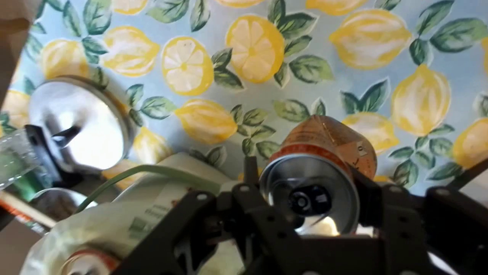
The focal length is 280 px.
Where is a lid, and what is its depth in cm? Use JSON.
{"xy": [75, 114], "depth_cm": 41.1}
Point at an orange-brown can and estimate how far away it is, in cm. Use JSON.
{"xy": [307, 187], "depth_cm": 13.5}
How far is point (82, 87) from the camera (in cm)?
39.3
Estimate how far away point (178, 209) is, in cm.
10.8
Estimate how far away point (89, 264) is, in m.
0.239
